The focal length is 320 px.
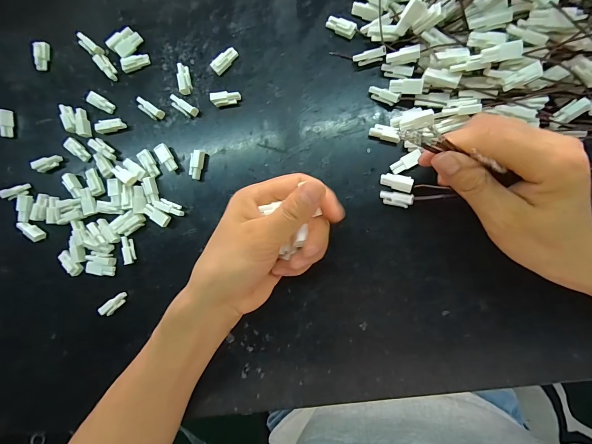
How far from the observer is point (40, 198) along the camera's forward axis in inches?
11.71

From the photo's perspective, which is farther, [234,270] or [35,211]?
[35,211]

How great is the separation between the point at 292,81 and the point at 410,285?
0.199 meters

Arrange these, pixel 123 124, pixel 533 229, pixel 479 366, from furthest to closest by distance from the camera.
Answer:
pixel 123 124, pixel 479 366, pixel 533 229

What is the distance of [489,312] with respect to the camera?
246 millimetres

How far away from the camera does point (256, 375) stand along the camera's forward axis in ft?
0.897

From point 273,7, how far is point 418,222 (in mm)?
224

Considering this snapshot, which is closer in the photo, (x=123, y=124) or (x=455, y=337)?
(x=455, y=337)

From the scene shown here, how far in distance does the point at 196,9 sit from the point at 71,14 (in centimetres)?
12.6

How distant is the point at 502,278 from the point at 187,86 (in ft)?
0.993

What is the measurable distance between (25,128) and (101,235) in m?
0.141

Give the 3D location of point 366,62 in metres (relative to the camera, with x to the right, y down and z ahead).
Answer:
(0.059, -0.132, 0.260)

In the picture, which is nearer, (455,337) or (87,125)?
(455,337)

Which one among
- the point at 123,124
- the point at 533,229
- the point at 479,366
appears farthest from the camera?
the point at 123,124

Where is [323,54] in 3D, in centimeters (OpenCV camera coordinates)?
(2.4, -14.4, 27.0)

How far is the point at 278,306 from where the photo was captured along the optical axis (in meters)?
0.271

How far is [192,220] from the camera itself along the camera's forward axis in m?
0.284

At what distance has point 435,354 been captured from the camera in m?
0.253

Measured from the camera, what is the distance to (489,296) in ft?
0.803

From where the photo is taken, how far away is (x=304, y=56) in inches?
10.71

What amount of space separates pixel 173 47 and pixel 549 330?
15.34 inches

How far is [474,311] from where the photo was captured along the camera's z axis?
24.9cm

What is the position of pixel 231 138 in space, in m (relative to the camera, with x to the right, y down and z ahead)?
(-0.057, -0.074, 0.279)
